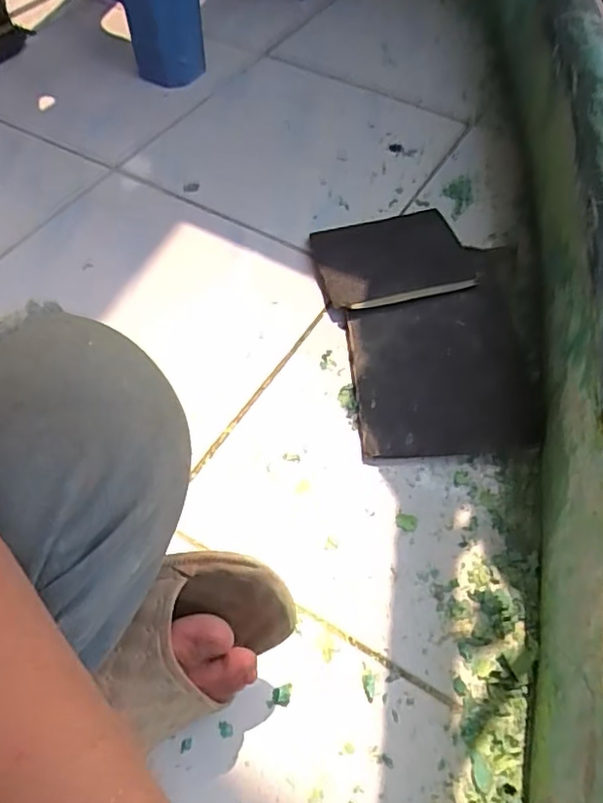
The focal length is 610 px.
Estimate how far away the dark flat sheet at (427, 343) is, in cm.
55.5
